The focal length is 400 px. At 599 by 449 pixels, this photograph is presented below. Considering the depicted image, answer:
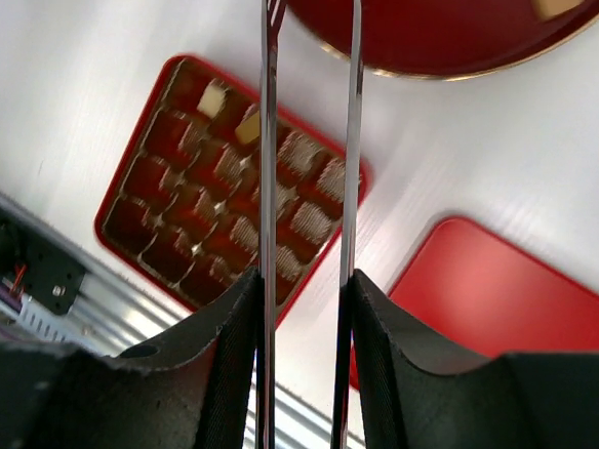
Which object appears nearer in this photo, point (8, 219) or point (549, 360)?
point (549, 360)

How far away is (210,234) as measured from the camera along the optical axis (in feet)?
1.131

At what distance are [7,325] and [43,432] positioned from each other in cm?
56.6

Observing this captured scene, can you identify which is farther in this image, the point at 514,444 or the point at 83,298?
the point at 83,298

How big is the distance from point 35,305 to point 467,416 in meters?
0.533

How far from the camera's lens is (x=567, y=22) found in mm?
272

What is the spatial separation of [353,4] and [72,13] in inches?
10.56

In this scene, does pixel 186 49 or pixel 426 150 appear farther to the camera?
pixel 186 49

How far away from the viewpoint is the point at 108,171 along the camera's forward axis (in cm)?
40.5

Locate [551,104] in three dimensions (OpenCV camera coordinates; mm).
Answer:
(188, -90, 291)

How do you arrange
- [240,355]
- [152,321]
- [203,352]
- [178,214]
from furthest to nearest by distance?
1. [152,321]
2. [178,214]
3. [240,355]
4. [203,352]

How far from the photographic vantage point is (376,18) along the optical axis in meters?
0.309

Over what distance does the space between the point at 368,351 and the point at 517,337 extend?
28.8 centimetres

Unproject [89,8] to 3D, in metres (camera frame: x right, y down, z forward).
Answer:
(-0.195, -0.201, 0.377)

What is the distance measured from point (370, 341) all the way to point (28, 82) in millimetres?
462

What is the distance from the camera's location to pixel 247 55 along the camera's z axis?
346mm

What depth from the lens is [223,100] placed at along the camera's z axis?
337 mm

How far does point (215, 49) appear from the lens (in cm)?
35.3

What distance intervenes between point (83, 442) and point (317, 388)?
377 mm

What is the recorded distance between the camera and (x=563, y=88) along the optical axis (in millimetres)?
287

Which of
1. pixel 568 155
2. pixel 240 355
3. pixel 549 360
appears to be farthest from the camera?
pixel 568 155

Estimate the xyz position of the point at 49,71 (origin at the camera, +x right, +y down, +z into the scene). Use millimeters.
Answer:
(-247, -152, 402)

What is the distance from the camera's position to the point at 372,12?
309mm
